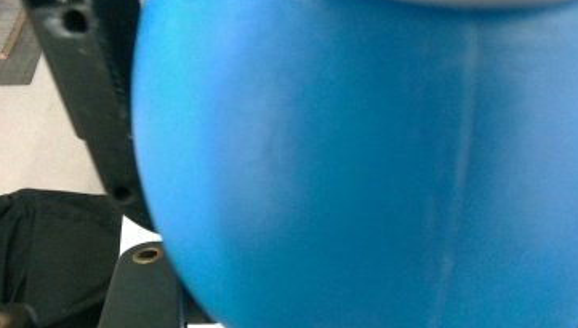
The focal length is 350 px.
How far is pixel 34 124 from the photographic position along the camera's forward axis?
1.173 m

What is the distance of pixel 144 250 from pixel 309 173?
0.171ft

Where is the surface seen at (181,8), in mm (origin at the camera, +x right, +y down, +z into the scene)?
(-16, -24, 54)

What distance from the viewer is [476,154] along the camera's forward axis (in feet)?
0.169

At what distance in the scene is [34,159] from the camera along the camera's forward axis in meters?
1.107

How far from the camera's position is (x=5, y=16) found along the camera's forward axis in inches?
54.85

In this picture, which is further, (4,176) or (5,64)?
(5,64)

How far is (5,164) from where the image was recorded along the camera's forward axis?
1.096 m

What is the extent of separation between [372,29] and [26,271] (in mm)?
445

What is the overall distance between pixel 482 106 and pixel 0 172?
1397 millimetres

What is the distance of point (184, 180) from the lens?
6.0 centimetres

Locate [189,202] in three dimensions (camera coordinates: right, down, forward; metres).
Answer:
(-0.018, 0.007, 0.061)

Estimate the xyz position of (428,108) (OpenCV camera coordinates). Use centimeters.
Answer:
(2.0, -0.8, 4.9)

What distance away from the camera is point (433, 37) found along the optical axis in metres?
0.047

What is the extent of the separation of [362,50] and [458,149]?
2.0cm

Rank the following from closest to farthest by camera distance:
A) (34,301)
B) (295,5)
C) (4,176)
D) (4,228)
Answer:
1. (295,5)
2. (34,301)
3. (4,228)
4. (4,176)

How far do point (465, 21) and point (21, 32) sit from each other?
1.819 metres

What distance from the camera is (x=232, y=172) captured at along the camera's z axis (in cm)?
5.6

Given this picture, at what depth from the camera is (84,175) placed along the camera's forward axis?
1.084 metres

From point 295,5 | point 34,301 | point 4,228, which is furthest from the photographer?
point 4,228

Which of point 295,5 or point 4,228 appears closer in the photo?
point 295,5

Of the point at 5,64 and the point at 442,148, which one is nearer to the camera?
the point at 442,148

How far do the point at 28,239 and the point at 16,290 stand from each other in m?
0.054
